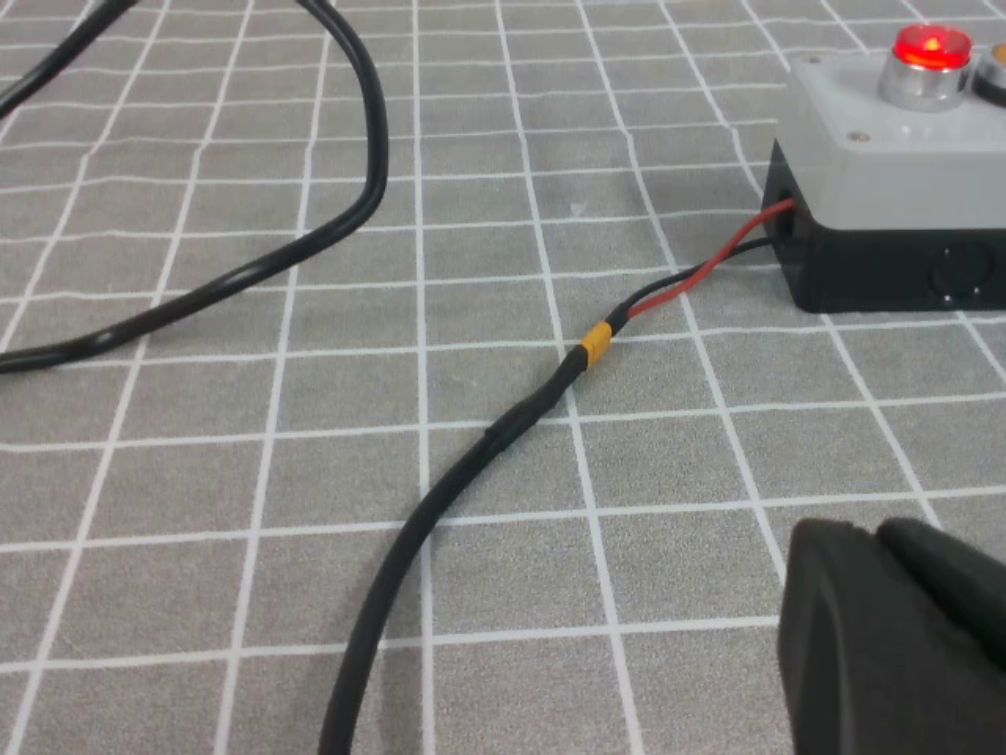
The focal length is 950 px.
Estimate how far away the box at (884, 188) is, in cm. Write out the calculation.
Actual size ≈ 8.5 cm
Endpoints: (884, 58), (884, 310)
Size in pixels = 310 - 58 = 252 px
Depth = focal length * actual size / size in pixels = 950 * 8.5 / 252 = 32.0 cm
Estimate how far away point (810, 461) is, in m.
0.29
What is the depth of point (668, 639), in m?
0.24
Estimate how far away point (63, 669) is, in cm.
24.1
